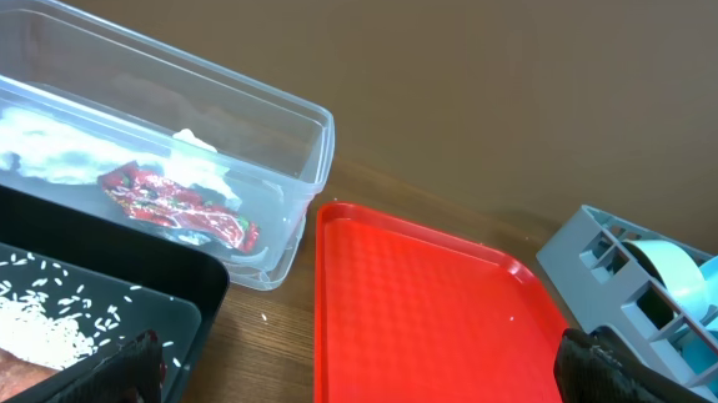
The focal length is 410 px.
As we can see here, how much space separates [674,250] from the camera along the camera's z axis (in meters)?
0.45

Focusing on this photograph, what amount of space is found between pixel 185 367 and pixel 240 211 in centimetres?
11.4

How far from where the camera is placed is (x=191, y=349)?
0.26 m

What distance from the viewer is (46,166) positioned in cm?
28.2

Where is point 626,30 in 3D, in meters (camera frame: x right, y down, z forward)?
(0.350, -0.224, 0.524)

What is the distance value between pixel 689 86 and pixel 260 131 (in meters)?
0.59

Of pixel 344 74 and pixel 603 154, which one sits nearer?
pixel 344 74

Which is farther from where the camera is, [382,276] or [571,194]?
[571,194]

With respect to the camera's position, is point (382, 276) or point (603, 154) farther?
point (603, 154)

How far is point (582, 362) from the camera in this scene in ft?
0.27

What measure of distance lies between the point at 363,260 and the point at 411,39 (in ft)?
0.99

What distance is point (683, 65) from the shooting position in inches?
21.48

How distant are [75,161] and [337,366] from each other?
9.25 inches

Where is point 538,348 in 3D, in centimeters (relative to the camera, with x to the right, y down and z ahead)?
(18.6, 15.3, 41.3)

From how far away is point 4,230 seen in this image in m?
0.27

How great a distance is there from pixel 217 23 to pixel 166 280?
0.37 metres

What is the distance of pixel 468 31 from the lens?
0.53 metres

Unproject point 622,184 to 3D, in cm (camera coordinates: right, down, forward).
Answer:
(42.1, -2.8, 63.8)

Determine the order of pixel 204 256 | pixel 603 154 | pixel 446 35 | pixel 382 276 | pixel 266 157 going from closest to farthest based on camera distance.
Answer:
pixel 204 256
pixel 382 276
pixel 266 157
pixel 446 35
pixel 603 154

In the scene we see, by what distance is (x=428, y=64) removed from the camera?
0.55 meters

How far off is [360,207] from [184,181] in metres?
0.22

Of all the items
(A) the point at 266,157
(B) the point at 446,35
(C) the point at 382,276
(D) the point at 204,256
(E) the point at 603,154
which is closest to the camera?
(D) the point at 204,256

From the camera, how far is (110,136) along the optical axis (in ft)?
0.87
